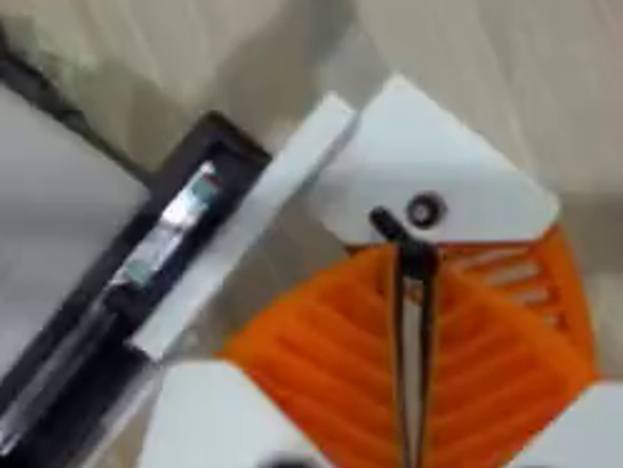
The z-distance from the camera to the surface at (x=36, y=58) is 0.418 meters.
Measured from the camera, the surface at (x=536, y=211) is 0.210 meters away.
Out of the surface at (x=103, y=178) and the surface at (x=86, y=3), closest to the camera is the surface at (x=103, y=178).
